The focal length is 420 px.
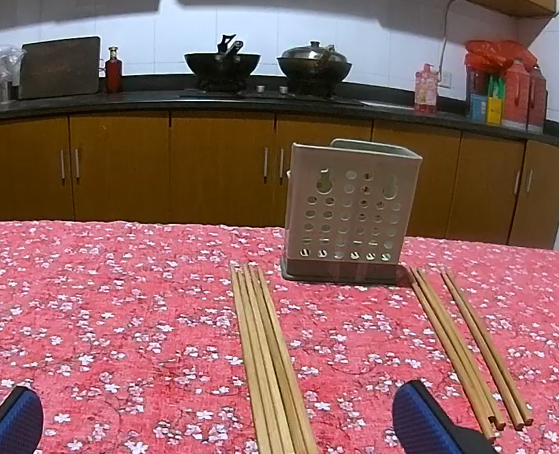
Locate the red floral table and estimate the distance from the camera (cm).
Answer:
(83, 343), 30.0 cm

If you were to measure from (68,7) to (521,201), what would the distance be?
2.374 meters

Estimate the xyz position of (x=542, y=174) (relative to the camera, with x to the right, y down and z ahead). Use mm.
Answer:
(1291, -281, 1762)

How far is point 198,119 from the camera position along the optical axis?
1.459 metres

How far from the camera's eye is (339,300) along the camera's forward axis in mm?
412

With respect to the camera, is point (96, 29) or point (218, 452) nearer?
point (218, 452)

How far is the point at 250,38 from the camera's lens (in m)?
1.917

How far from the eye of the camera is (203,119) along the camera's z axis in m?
1.462

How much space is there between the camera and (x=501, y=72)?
1905mm

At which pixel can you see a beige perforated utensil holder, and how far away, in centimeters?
(348,213), 42.7 centimeters

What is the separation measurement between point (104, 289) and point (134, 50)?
5.904 feet

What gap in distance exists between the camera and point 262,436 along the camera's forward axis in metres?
0.229

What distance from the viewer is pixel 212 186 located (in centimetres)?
154.7

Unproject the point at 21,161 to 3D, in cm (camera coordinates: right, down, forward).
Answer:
(-96.8, -27.3, 138.0)

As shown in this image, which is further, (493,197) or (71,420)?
(493,197)

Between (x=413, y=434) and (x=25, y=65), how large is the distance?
220.9 cm

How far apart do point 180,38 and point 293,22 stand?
21.83 inches

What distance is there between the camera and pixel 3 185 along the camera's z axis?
4.567ft

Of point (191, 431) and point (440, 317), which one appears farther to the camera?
point (440, 317)
